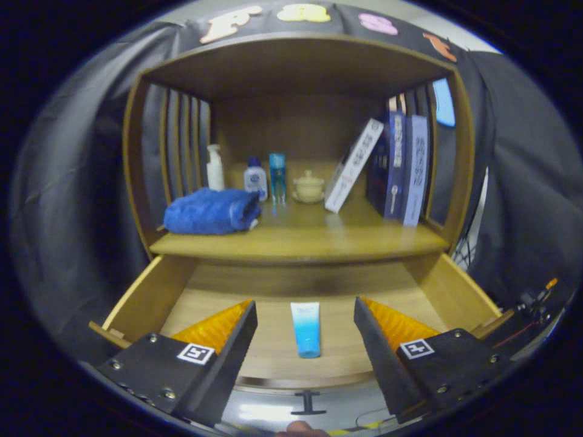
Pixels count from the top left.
Q: Of the two, pixel 146,172 and pixel 175,347, which is closest to the camera?
A: Pixel 175,347
Q: Figure out whether pixel 472,203 or pixel 470,174 is nearer the camera.
A: Pixel 470,174
Q: Is pixel 335,156 less than 0.33 metres away from where the picture was taken? Answer yes or no.
A: No
Q: Can you tell if pixel 177,198 is more than 0.2 metres away from the camera? Answer yes or no.
A: Yes
